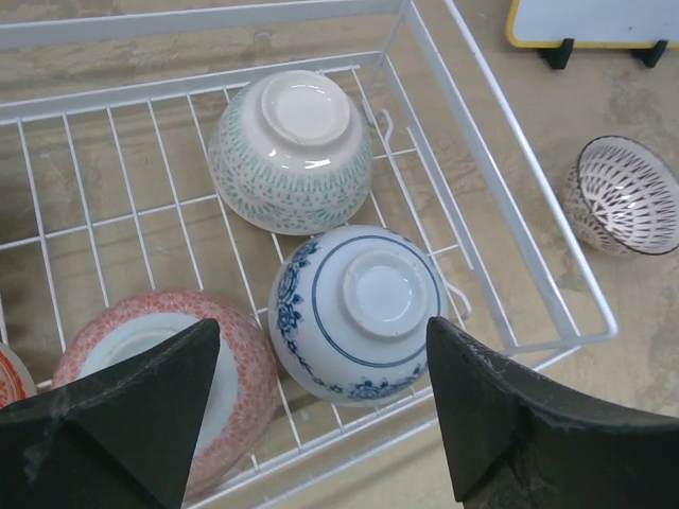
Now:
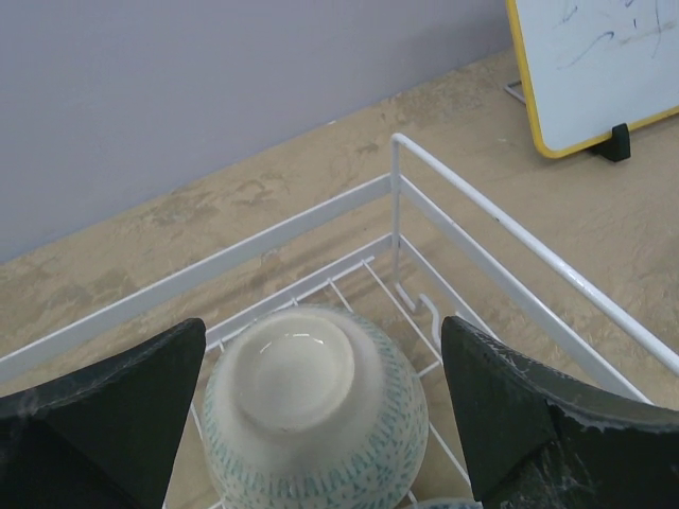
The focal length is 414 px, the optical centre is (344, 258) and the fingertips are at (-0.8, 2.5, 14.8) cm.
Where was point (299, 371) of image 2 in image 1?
[311, 112]
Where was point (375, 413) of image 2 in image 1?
[351, 155]
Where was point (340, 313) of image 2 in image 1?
[341, 88]
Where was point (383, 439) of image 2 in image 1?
[351, 174]
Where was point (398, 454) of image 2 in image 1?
[354, 189]
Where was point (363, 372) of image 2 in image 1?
[351, 128]
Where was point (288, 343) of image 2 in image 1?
[309, 91]
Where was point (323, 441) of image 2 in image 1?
[316, 158]
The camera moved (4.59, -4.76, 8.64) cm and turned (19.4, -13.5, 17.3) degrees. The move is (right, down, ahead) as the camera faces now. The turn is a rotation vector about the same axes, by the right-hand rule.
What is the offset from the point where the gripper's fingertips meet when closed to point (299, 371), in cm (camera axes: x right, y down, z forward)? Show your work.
In image 1: (311, 112)
Lens distortion: small
Without the rotation = (311, 112) rotated by (-19.4, 13.5, -17.3) degrees = (388, 257)
Shift in y = 257 - 371 = -114 px
Pixels from centre = 257 - 258 = -1 px
Depth = (focal length * move down - pixels from centre * move ahead) / shift = (414 * (-4.76) - (-1) * 8.64) / (-114) = (-1970.64 - (-8.64)) / (-114) = -1962 / (-114) = 17.2 cm
Right of the camera = (x - centre x) * depth / focal length = (299 - 344) * 17.2 / 414 = -1.9 cm
Down from the camera = (y - centre y) * depth / focal length = (371 - 258) * 17.2 / 414 = 4.7 cm
Offset = (right, down, depth) - fingertips = (-1.9, 4.7, 17.2) - (-0.8, 2.5, 14.8) = (-1.1, 2.2, 2.4) cm
Between the fingers? no
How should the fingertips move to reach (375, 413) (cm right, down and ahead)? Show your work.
In image 1: (351, 155)
Lens distortion: small
Without the rotation = (351, 155) rotated by (-19.4, 13.5, -17.3) degrees = (439, 283)
Shift in y = 283 - 413 = -130 px
Pixels from centre = 283 - 258 = 25 px
Depth = (focal length * move down - pixels from centre * move ahead) / shift = (414 * (-4.76) - 25 * 8.64) / (-130) = (-1970.64 - 216) / (-130) = -2186.64 / (-130) = 16.8 cm
Right of the camera = (x - centre x) * depth / focal length = (375 - 344) * 16.8 / 414 = 1.3 cm
Down from the camera = (y - centre y) * depth / focal length = (413 - 258) * 16.8 / 414 = 6.3 cm
Offset = (right, down, depth) - fingertips = (1.3, 6.3, 16.8) - (-0.8, 2.5, 14.8) = (2.1, 3.8, 2.0) cm
Between the fingers? no
